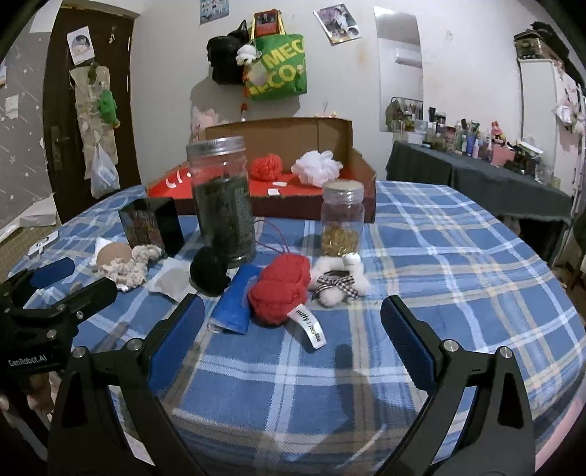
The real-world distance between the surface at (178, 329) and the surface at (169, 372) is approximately 19 millimetres.
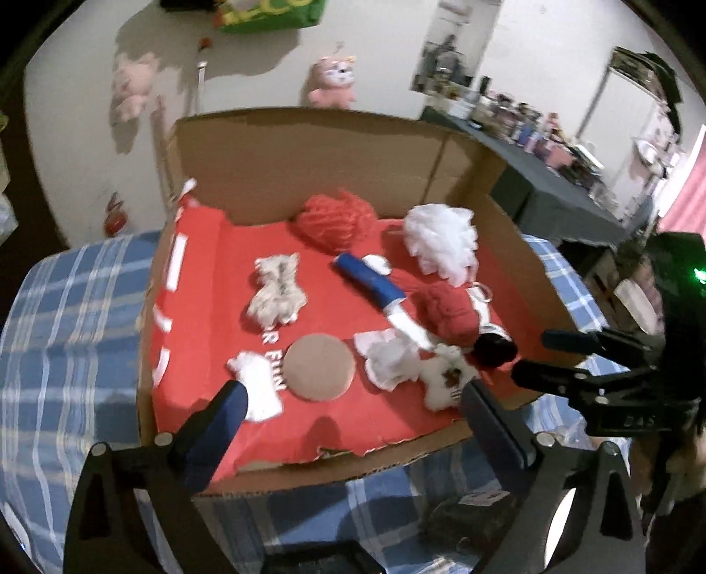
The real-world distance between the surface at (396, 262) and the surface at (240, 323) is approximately 181 millimetres.
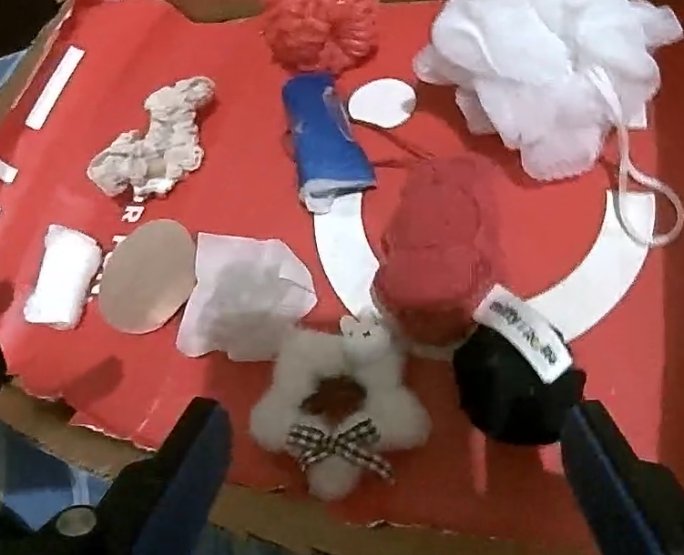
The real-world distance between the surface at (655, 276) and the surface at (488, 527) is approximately 106 millimetres.
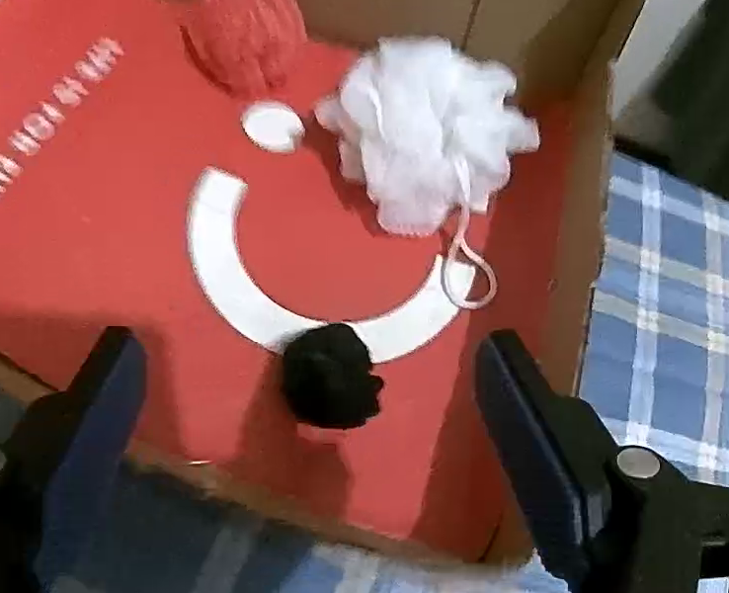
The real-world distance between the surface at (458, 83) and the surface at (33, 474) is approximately 242 millimetres.
